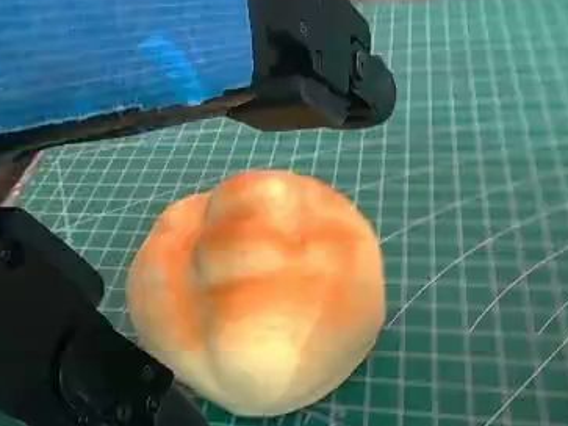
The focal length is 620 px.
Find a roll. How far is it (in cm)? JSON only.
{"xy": [258, 288], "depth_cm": 16.3}
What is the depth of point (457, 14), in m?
0.338
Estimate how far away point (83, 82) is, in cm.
6.7
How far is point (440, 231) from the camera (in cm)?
22.5
